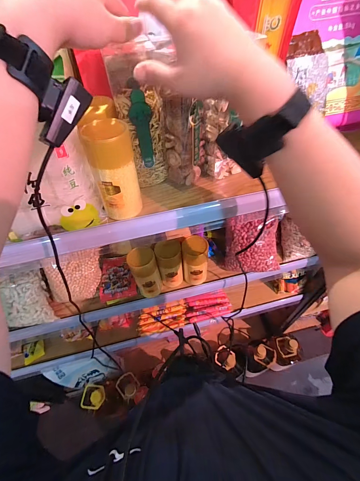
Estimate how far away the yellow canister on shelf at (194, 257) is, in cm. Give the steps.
Endpoints: (193, 234), (197, 285)
Physical size ≈ 12.9 cm
Size in the image = √((197 − 193)² + (285 − 234)²) = 51 px
Focal length ≈ 240 px
Distance = focal length × physical size / size in the image = 240 × 12.9 / 51 = 60.7 cm
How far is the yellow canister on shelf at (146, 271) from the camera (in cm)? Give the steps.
Endpoints: (136, 247), (151, 298)
Physical size ≈ 13.0 cm
Size in the image = √((151 − 136)² + (298 − 247)²) = 53 px
Distance = focal length × physical size / size in the image = 240 × 13.0 / 53 = 58.9 cm
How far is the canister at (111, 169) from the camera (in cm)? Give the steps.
Endpoints: (100, 118), (126, 219)
Physical size ≈ 15.7 cm
Size in the image = √((126 − 100)² + (219 − 118)²) = 104 px
Distance = focal length × physical size / size in the image = 240 × 15.7 / 104 = 36.2 cm
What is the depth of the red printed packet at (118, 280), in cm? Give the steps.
Endpoints: (117, 256), (117, 301)
Physical size ≈ 11.9 cm
Size in the image = 301 − 256 = 45 px
Distance = focal length × physical size / size in the image = 240 × 11.9 / 45 = 63.5 cm
